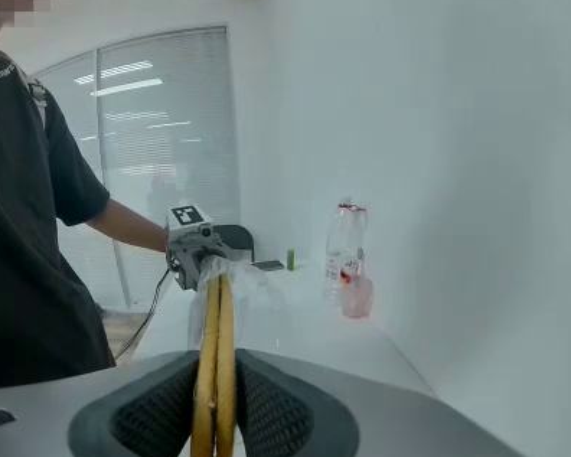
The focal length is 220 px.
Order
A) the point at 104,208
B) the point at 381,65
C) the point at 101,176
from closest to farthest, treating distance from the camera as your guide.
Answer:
the point at 104,208, the point at 381,65, the point at 101,176

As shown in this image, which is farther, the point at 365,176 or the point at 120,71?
the point at 120,71

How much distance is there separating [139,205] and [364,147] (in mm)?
1562

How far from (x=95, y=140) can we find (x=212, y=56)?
1106 millimetres

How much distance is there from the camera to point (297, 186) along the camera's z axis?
3.465 ft

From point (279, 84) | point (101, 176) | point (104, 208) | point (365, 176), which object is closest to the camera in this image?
point (104, 208)

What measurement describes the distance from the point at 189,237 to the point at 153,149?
4.674 feet

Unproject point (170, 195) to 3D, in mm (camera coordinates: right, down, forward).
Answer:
(-847, -266, 1480)

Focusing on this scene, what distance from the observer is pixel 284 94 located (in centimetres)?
109.4

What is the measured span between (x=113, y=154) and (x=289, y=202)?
1373mm

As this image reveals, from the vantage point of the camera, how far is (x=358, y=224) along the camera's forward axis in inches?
24.00

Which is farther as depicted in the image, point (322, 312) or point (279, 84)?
point (279, 84)

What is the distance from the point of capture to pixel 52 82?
0.967 meters

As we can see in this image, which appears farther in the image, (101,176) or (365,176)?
(101,176)

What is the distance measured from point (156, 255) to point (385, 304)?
5.167ft

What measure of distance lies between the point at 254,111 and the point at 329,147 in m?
0.951

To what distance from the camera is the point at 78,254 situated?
4.122ft

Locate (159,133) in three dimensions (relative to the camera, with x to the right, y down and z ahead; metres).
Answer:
(-0.887, -0.733, 1.365)

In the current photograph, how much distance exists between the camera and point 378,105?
1.610 feet

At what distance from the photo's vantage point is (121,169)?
4.353 ft

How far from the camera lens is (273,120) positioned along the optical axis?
1.357 m

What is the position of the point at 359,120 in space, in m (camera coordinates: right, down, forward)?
(0.208, -0.285, 0.573)

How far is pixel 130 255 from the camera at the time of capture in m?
1.418
